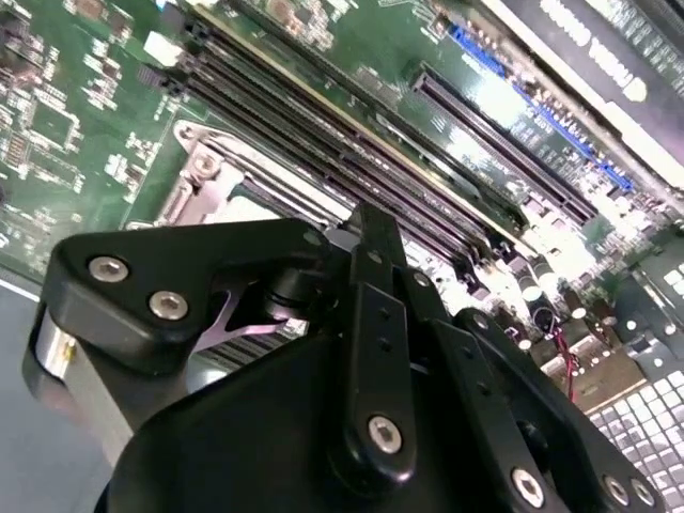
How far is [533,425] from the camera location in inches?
3.86

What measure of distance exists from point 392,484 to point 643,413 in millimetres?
169

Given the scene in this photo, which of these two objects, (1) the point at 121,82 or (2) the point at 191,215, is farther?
(2) the point at 191,215

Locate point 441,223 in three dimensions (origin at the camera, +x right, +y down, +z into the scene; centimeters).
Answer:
(4.3, -1.2, 17.9)

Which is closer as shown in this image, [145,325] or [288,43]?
[145,325]

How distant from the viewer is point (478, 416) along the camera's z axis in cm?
7.6

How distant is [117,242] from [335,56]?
10.2cm

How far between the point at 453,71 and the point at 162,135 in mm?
112

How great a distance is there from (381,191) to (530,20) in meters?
0.099

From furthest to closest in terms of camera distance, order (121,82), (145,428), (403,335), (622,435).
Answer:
(622,435)
(121,82)
(403,335)
(145,428)

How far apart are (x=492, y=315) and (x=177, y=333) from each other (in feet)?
0.567

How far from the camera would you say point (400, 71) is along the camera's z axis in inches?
5.81

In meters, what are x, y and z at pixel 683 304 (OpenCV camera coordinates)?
(0.135, 0.020, 0.165)

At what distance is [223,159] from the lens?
0.543 feet

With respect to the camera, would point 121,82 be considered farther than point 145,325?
Yes

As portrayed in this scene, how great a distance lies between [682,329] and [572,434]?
114 millimetres

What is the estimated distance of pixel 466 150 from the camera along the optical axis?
0.162 meters

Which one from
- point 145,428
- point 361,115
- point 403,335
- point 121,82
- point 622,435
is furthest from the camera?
point 622,435

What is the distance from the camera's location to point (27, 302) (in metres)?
0.207

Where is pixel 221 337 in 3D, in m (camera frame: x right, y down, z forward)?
(-0.028, 0.020, 0.100)

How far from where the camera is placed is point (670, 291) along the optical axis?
0.171m

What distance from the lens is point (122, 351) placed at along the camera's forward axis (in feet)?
0.233

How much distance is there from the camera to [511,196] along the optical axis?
173 mm
